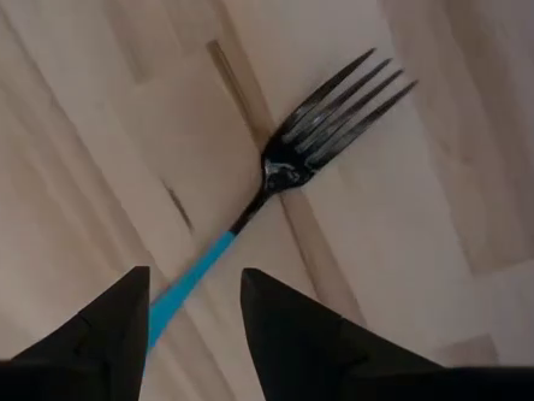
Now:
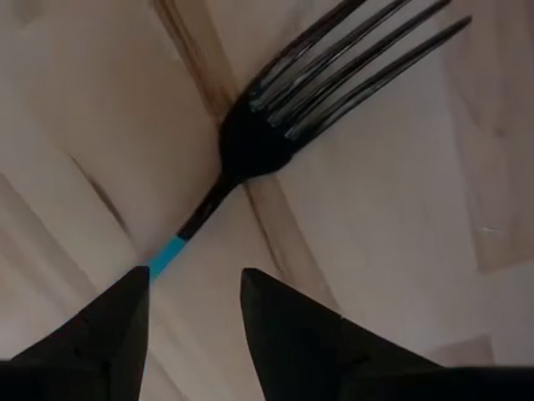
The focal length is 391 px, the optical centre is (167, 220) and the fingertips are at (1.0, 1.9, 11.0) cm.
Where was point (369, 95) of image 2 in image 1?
[362, 132]
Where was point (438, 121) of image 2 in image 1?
[418, 152]
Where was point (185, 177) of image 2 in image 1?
[236, 188]
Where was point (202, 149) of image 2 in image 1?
[248, 167]
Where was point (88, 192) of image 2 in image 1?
[167, 199]
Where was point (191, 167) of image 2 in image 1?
[239, 180]
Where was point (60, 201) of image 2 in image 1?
[146, 206]
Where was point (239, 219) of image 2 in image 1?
[275, 223]
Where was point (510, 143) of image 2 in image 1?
[476, 170]
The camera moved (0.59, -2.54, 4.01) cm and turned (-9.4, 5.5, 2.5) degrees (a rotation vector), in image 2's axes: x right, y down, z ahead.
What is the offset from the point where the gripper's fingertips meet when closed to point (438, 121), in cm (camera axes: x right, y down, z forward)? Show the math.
Same point in image 1: (418, 152)
Lens distortion: small
Without the rotation = (418, 152) rotated by (9.4, -5.5, -2.5) degrees = (373, 79)
Shift in x = 373 - 438 = -65 px
Pixels from centre = 373 - 167 = 206 px
Depth = (focal length · move right - pixels from centre · move ahead) / shift = (391 · 0.59 - 206 · 4.01) / (-65) = (230.69 - 826.06) / (-65) = -595.37 / (-65) = 9.2 cm
Right of the camera = (x - centre x) · depth / focal length = (438 - 167) · 9.2 / 391 = 6.4 cm
Down from the camera = (y - centre y) · depth / focal length = (121 - 220) · 9.2 / 391 = -2.3 cm
Offset = (right, down, depth) - fingertips = (6.4, -2.3, 9.2) - (1.0, 1.9, 11.0) = (5.4, -4.2, -1.8) cm
Would the fingertips close on that exact spot? no
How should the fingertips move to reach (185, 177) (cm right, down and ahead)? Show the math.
Same point in image 1: (236, 188)
Lens distortion: small
Without the rotation = (236, 188) rotated by (9.4, -5.5, -2.5) degrees = (196, 120)
Shift in y = 120 - 177 = -57 px
Pixels from centre = 120 - 220 = -100 px
Depth = (focal length · move down - pixels from centre · move ahead) / shift = (391 · (-2.54) - (-100) · 4.01) / (-57) = (-993.14 - (-401)) / (-57) = -592.14 / (-57) = 10.4 cm
Right of the camera = (x - centre x) · depth / focal length = (185 - 167) · 10.4 / 391 = 0.5 cm
Down from the camera = (y - centre y) · depth / focal length = (177 - 220) · 10.4 / 391 = -1.1 cm
Offset = (right, down, depth) - fingertips = (0.5, -1.1, 10.4) - (1.0, 1.9, 11.0) = (-0.5, -3.0, -0.6) cm
Would the fingertips close on that exact spot? no
